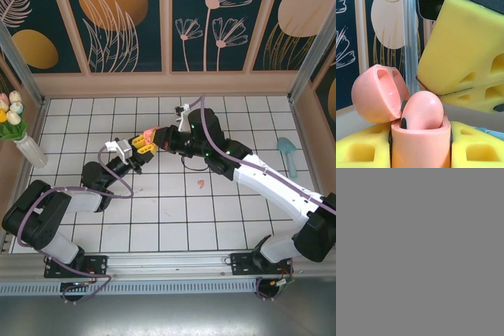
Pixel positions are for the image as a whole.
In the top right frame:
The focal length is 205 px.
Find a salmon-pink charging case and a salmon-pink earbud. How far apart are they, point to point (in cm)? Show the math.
Salmon-pink charging case: pixel (420, 152), depth ≈ 6.6 cm
Salmon-pink earbud: pixel (424, 111), depth ≈ 7.3 cm
Offset across the image ≈ 1.2 cm
Depth offset = 7.3 − 6.6 = 0.7 cm
Distance = √(offset across the image² + depth offset²) = √(1.2² + 0.7²) = 1.4 cm
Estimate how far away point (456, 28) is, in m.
0.08
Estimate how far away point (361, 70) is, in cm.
67.7
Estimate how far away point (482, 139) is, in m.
0.07
